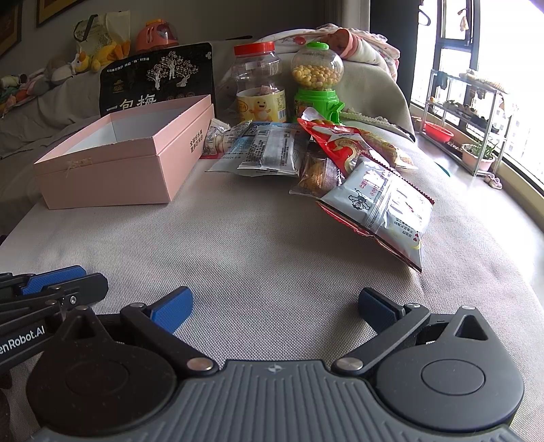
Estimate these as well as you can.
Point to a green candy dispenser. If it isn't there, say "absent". (x=318, y=82)
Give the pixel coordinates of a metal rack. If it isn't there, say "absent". (x=469, y=112)
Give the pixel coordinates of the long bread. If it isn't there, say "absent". absent
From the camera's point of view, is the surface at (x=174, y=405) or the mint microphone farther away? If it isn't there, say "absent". absent
